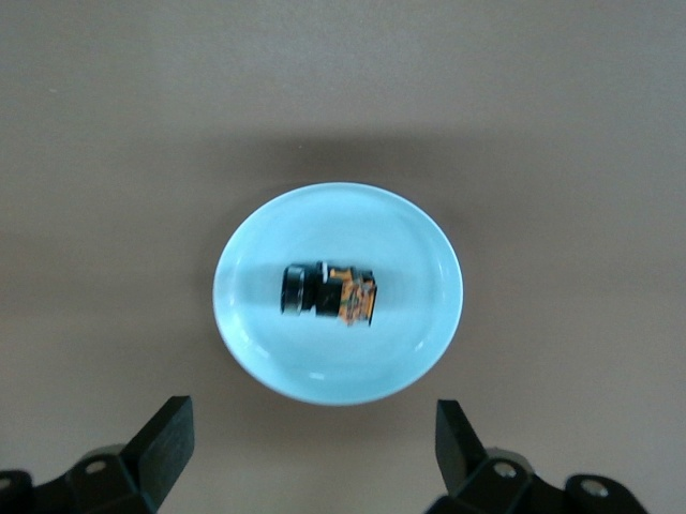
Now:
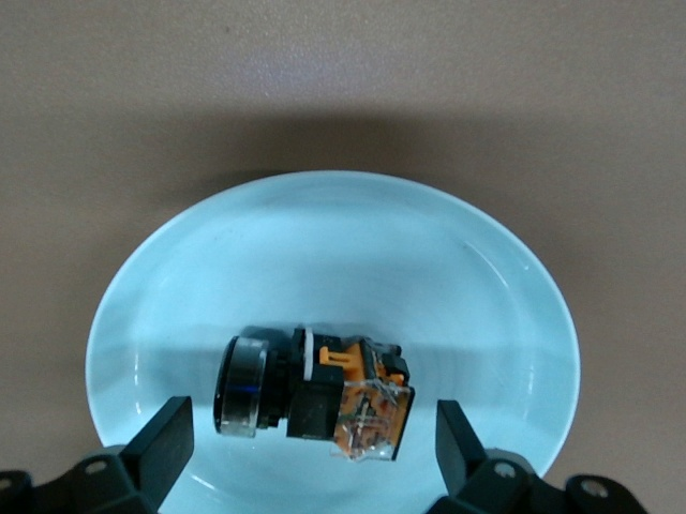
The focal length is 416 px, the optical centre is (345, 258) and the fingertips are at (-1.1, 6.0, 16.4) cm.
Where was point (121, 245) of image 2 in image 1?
[227, 225]
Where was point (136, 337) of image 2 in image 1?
[236, 271]
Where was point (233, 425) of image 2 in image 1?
[290, 307]
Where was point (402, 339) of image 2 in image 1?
[373, 267]
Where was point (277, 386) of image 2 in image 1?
[310, 287]
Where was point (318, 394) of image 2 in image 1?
[330, 290]
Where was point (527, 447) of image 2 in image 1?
[443, 323]
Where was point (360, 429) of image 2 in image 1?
[352, 308]
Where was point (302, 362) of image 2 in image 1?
[322, 275]
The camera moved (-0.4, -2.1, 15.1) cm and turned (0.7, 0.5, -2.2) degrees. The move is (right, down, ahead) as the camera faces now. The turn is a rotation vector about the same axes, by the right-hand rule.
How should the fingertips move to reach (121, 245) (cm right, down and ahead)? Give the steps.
In image 1: (227, 225)
Lens distortion: small
With the camera's turn undone = (227, 225) rotated by (-0.7, -0.5, 2.2) degrees = (224, 225)
Shift in x = 224 - 121 = 103 px
Pixels from centre = 224 - 345 = -121 px
Depth = (focal length · move right - pixels from centre · move ahead) / shift = (416 · (-0.4) - (-121) · 15.1) / 103 = (-166.4 - (-1827.1)) / 103 = 1660.7 / 103 = 16.1 cm
Right of the camera = (x - centre x) · depth / focal length = (121 - 345) · 16.1 / 416 = -8.7 cm
Down from the camera = (y - centre y) · depth / focal length = (245 - 258) · 16.1 / 416 = -0.5 cm
From the fingertips = (right, down, depth) - fingertips = (-8.7, -0.5, 16.1) - (-1.1, 6.0, 16.4) = (-7.6, -6.5, -0.3) cm
Would the fingertips close on that exact spot? no
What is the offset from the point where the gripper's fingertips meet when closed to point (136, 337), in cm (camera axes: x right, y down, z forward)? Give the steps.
In image 1: (236, 271)
Lens distortion: small
With the camera's turn undone = (236, 271) rotated by (-0.7, -0.5, 2.2) degrees = (232, 272)
Shift in x = 232 - 136 = 96 px
Pixels from centre = 232 - 345 = -113 px
Depth = (focal length · move right - pixels from centre · move ahead) / shift = (416 · (-0.4) - (-113) · 15.1) / 96 = (-166.4 - (-1706.3)) / 96 = 1539.9 / 96 = 16.0 cm
Right of the camera = (x - centre x) · depth / focal length = (136 - 345) · 16.0 / 416 = -8.0 cm
Down from the camera = (y - centre y) · depth / focal length = (337 - 258) · 16.0 / 416 = 3.0 cm
From the fingertips = (right, down, depth) - fingertips = (-8.0, 3.0, 16.0) - (-1.1, 6.0, 16.4) = (-6.9, -3.0, -0.4) cm
Would the fingertips close on that exact spot? no
